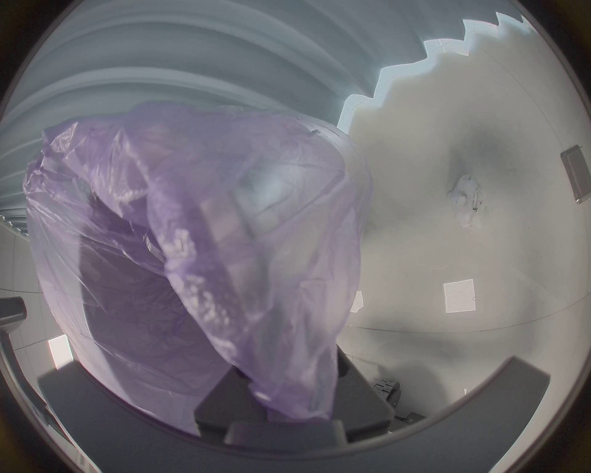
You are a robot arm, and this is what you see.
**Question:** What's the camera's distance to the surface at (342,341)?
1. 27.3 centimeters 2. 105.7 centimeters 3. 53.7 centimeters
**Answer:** 3

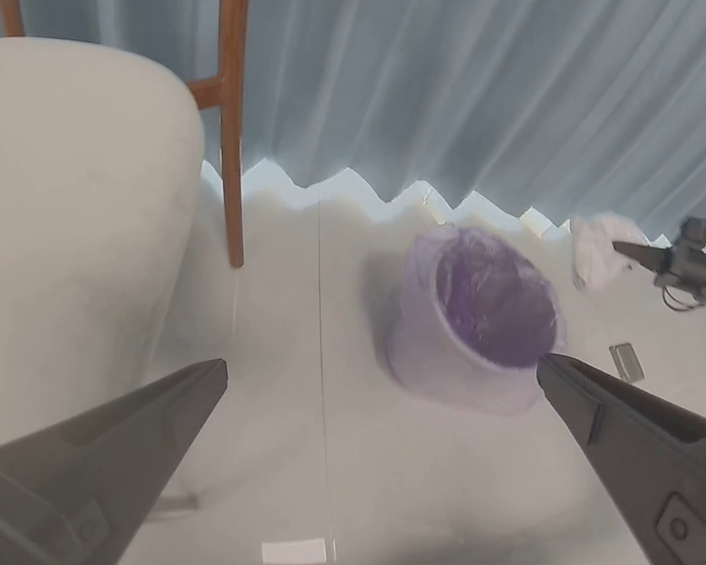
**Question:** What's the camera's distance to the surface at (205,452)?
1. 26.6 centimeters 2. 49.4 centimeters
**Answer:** 2

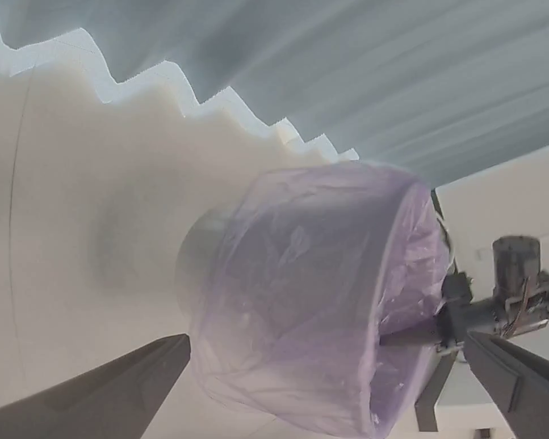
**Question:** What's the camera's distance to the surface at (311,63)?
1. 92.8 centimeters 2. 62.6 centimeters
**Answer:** 2

